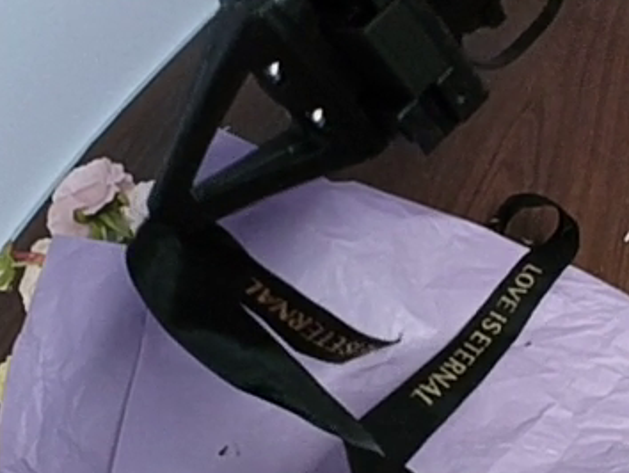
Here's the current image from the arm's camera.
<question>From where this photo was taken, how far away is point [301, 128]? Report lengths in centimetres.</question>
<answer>Approx. 19.8 centimetres.</answer>
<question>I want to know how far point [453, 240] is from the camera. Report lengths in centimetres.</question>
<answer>Approx. 33.6 centimetres.</answer>
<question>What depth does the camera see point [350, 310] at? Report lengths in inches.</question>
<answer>Approx. 12.2 inches.</answer>
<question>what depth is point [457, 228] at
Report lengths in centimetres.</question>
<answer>Approx. 34.2 centimetres.</answer>
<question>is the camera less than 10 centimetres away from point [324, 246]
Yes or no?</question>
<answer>No.</answer>
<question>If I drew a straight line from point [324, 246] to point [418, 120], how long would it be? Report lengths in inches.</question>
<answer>Approx. 6.3 inches.</answer>
